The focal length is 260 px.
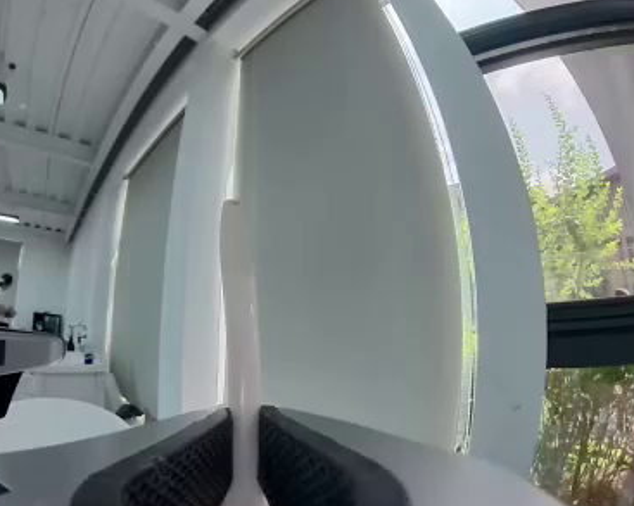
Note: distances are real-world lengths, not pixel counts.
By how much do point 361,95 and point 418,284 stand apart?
0.66m

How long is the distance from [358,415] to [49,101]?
150.86 inches

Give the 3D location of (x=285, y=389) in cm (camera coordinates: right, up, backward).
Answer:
(-8.6, -45.0, -79.8)

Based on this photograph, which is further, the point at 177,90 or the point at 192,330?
the point at 177,90

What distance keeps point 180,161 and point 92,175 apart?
9.804 ft

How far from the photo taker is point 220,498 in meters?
0.08

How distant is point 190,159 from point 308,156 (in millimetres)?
641

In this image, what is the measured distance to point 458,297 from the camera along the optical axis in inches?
23.83

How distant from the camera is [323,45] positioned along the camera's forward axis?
3.405 feet

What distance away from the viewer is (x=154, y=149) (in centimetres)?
206.0

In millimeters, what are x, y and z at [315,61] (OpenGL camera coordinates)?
(34, 842, -1050)

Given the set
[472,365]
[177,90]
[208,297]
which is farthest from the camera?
[177,90]

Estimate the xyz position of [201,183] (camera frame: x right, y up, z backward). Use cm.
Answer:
(-51.9, 33.2, -111.4)

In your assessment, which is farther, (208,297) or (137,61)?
(137,61)

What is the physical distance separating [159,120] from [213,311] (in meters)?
1.82

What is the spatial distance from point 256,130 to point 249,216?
457 millimetres

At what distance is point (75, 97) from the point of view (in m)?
1.81

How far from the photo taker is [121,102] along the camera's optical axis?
73.41 inches

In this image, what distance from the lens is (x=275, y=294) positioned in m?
0.92

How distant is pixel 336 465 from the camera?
61 mm

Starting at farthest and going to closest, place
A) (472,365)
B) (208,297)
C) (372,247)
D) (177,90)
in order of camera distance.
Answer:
(177,90), (208,297), (372,247), (472,365)

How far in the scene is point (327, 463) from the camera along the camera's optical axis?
0.06 metres

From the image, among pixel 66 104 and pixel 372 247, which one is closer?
pixel 372 247
